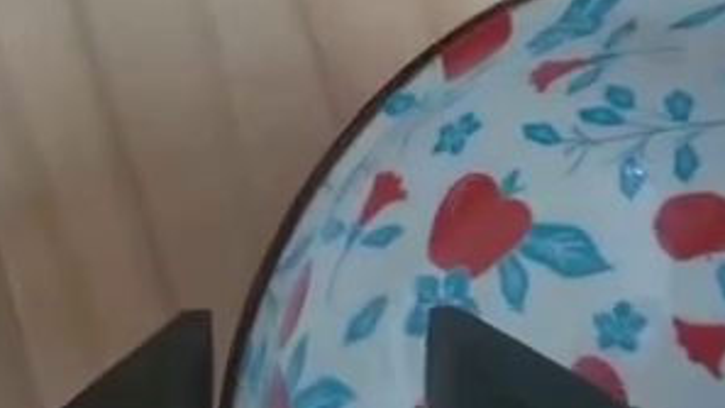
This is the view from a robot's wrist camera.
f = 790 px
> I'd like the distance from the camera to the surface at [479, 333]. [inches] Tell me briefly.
Roughly 3.9 inches.
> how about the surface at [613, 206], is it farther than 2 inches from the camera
Yes.
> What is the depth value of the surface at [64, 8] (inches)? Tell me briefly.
5.1 inches, roughly.
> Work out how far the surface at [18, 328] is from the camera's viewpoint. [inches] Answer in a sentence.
The depth is 5.2 inches.
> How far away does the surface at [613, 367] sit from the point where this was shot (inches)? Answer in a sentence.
It's roughly 5.8 inches from the lens.
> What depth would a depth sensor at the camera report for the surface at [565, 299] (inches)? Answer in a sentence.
I'd say 5.7 inches.
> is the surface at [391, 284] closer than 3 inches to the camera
No.
